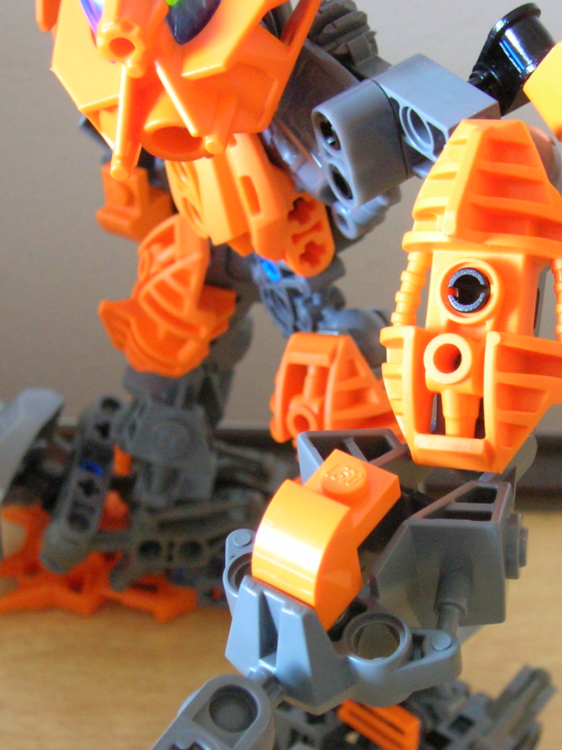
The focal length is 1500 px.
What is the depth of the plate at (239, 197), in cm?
23.6
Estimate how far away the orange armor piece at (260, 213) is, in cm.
23.6
